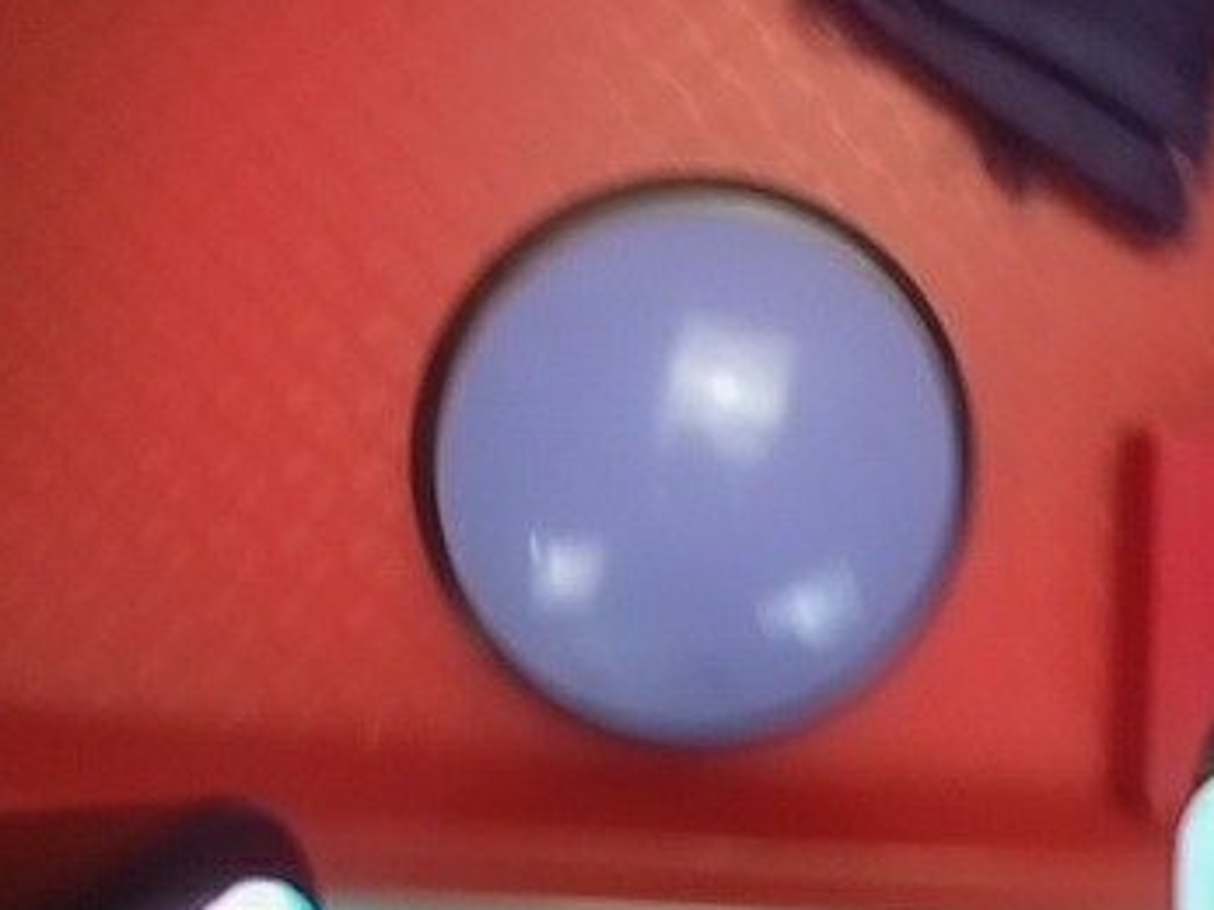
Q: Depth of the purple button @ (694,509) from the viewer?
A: Maybe 15.3 cm.
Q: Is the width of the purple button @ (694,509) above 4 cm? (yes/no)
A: yes
